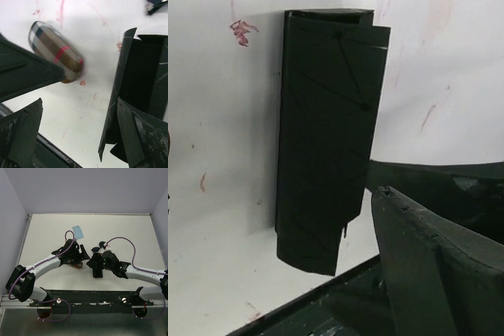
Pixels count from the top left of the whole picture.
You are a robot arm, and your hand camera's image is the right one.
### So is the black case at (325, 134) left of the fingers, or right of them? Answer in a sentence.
To reach the black case at (325, 134), the hand has to go right.

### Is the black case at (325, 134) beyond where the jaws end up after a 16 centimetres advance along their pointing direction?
no

